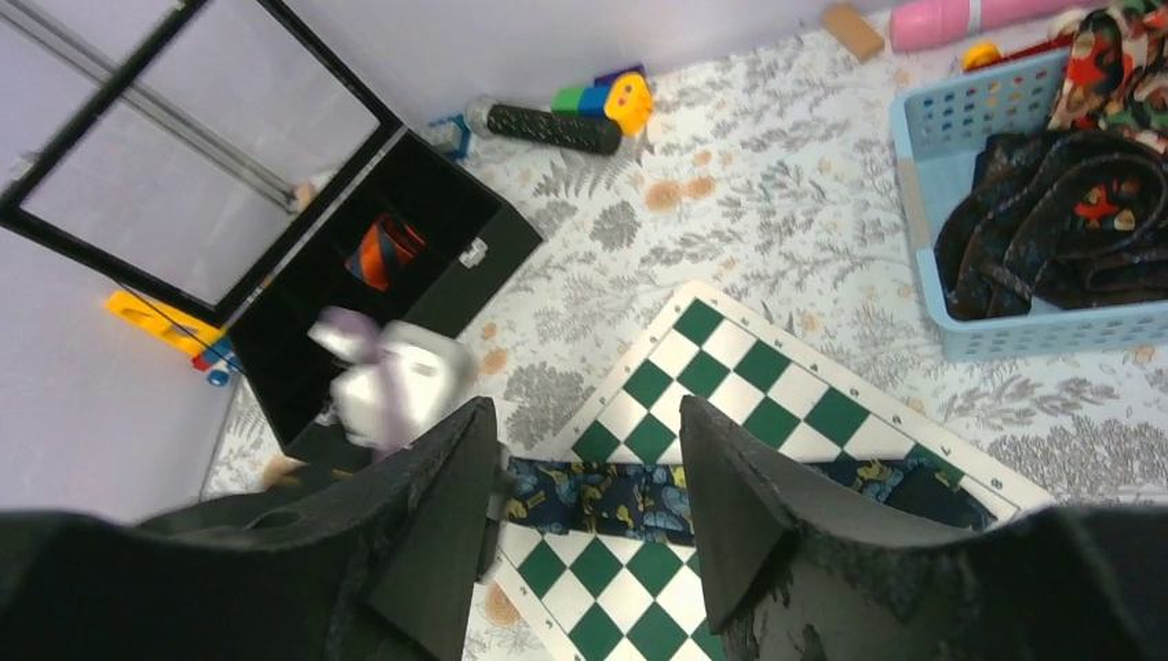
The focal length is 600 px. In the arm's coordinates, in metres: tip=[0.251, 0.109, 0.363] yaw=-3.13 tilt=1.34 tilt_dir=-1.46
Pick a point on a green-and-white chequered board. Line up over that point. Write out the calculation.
Green-and-white chequered board: pixel (602, 591)
Going straight down, the gripper lands at: (795, 550)
Gap right in the picture ≈ -0.157 m
Gap up in the picture ≈ -0.024 m
Picture right, in the arm's axes = (cos(yaw), sin(yaw)) = (cos(-3.13), sin(-3.13)) = (-1.000, -0.012)
Picture up, in the arm's axes = (-sin(yaw), cos(yaw)) = (0.012, -1.000)
Move = gap right × picture right + gap up × picture up = -0.157 × (-1.000, -0.012) + (-0.024) × (0.012, -1.000) = (0.157, 0.026) m
Target = tip + move = (0.251, 0.109) + (0.157, 0.026) = (0.408, 0.135) m
Distance to move = √(0.157² + 0.026²) = 0.159 m
Lined up before moving (within 0.02 m)? 0.159 ≥ 0.02, so no
